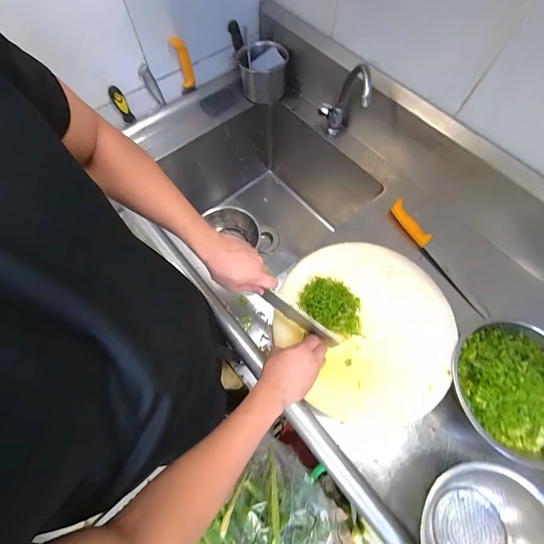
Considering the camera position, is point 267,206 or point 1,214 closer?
point 1,214

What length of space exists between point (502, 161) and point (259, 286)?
591 mm

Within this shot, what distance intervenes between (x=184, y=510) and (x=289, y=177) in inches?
42.49

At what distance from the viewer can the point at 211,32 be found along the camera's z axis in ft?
2.747

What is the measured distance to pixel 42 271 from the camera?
18.8cm

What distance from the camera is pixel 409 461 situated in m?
0.535

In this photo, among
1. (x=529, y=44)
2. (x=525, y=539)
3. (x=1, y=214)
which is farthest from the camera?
(x=529, y=44)

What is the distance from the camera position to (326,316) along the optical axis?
55.1cm

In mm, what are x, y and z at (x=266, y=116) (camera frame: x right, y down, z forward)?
(-19, -533, 956)

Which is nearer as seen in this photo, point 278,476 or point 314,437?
point 314,437

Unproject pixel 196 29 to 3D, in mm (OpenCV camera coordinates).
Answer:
(-225, -725, 835)

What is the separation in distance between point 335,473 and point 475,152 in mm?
734

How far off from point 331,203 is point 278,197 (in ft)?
0.858

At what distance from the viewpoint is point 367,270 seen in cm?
61.1

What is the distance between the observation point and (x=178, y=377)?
1.075 feet

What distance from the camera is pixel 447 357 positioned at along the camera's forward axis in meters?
0.529

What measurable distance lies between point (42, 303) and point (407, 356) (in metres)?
0.561

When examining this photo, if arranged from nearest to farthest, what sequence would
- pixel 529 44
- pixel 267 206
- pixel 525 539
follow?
pixel 525 539, pixel 529 44, pixel 267 206

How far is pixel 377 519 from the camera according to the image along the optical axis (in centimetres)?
47.7

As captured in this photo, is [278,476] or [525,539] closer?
[525,539]

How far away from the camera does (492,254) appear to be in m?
0.690

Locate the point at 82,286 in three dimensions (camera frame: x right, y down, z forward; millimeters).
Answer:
(-143, 11, 211)

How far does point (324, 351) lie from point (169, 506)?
0.292m
